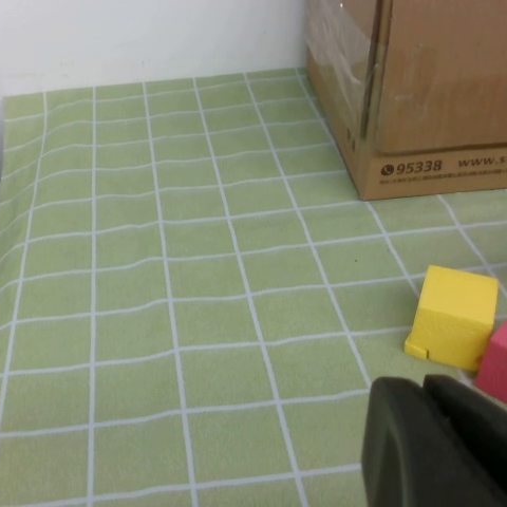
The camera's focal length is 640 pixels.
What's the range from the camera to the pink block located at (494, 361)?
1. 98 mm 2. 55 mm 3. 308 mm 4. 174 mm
3.
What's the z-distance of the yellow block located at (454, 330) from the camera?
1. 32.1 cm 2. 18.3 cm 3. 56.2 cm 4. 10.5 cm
1.
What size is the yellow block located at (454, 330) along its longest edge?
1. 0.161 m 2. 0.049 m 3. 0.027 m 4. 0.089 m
2.
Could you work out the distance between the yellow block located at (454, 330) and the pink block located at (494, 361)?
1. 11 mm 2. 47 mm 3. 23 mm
3.
